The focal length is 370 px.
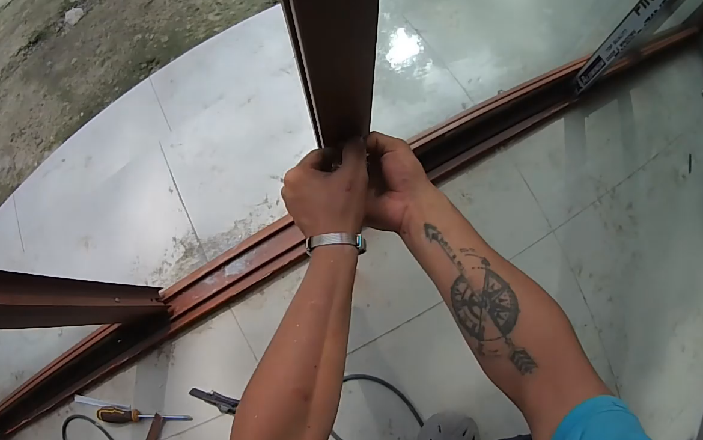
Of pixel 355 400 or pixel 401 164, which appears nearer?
pixel 401 164

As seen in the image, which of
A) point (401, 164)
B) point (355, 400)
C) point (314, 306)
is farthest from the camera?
point (355, 400)

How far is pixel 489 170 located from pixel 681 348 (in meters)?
0.68

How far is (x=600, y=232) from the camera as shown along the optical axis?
644mm

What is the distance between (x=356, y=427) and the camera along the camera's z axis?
1.868 feet

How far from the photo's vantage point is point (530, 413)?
0.25 meters

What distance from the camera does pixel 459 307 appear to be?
1.050 feet

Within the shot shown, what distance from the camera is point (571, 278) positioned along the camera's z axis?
2.054 feet

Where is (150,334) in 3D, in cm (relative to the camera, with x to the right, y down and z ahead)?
(-36.9, 20.3, 58.6)

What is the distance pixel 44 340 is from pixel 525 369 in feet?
2.96

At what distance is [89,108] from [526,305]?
1389 millimetres

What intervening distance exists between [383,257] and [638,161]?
0.66 meters

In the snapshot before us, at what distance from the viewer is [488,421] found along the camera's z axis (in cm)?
57.7

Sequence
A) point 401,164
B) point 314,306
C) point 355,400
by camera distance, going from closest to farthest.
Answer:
1. point 314,306
2. point 401,164
3. point 355,400

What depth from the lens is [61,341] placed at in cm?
59.5

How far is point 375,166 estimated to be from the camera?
40.2cm

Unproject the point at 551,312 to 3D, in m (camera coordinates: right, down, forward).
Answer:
(0.175, 0.076, 0.280)

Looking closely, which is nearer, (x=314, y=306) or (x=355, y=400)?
(x=314, y=306)

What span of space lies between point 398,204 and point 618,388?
675 millimetres

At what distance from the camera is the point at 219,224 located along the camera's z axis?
64.6cm

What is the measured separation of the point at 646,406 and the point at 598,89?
0.76 metres

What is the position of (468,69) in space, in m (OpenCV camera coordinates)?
(0.247, -0.321, 0.711)
